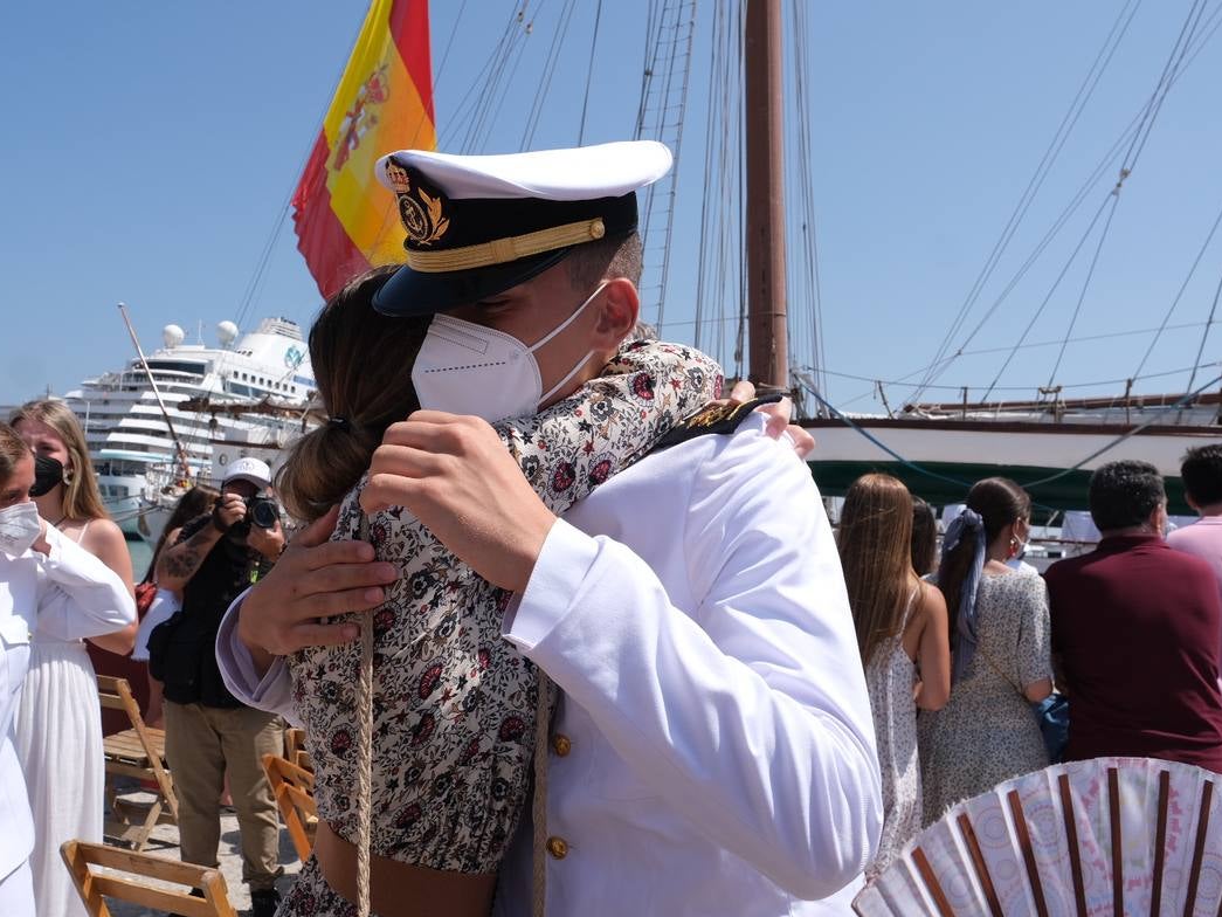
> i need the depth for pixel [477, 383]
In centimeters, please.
127.7cm
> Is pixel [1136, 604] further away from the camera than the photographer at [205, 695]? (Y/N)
N
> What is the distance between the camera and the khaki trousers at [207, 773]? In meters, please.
4.213m
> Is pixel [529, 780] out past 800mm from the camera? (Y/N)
Y
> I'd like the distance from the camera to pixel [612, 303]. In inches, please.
51.5in
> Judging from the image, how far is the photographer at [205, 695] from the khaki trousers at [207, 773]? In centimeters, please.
30.7cm
